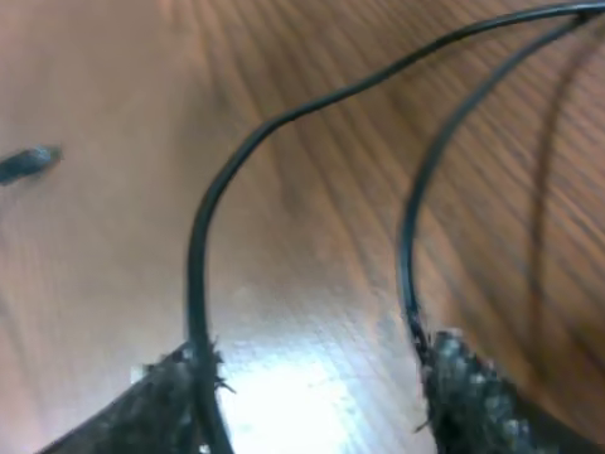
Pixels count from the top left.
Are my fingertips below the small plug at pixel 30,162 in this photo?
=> Yes.
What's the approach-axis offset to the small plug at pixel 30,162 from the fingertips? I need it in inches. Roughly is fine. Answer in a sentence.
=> Measured along the approach axis, the fingertips are short of the small plug at pixel 30,162 by 8 inches.
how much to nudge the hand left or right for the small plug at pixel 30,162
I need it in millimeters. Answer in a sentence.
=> The horizontal offset in the image from the tool tip to the small plug at pixel 30,162 is 193 millimeters to the left.
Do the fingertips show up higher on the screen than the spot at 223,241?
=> No.
